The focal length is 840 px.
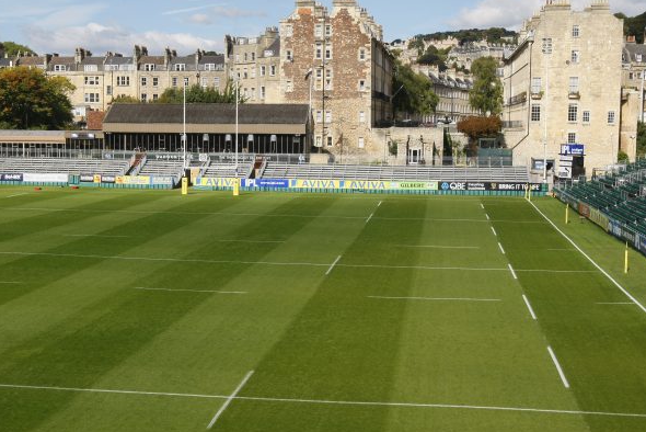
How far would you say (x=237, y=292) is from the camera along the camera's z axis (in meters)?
33.3

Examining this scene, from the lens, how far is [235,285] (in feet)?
113

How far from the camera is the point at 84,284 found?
3414 cm

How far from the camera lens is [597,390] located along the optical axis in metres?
22.2

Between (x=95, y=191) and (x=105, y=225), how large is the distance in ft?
81.1

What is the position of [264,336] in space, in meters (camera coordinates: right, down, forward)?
(-1.88, 3.84, 26.98)

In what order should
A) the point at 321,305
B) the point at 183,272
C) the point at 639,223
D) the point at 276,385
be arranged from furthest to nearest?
the point at 639,223
the point at 183,272
the point at 321,305
the point at 276,385

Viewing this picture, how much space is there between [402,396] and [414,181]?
5651 centimetres

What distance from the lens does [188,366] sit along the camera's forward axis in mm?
23626

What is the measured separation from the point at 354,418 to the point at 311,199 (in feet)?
165

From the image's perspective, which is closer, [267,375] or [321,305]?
[267,375]

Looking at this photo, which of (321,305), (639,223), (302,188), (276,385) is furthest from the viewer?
(302,188)

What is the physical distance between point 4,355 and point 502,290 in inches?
768

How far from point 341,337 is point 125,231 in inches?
987

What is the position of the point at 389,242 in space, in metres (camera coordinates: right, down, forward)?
(3.62, 1.47, 46.28)

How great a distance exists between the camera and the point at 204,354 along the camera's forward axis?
24.8 meters

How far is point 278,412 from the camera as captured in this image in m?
20.2

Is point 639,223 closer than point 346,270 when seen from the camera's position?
No

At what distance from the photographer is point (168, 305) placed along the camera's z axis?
30768mm

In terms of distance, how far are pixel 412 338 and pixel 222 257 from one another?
15.9 meters

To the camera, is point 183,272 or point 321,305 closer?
point 321,305

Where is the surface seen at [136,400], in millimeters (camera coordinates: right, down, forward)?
(-4646, 4593, 20844)

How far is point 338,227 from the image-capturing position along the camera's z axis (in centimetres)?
5232
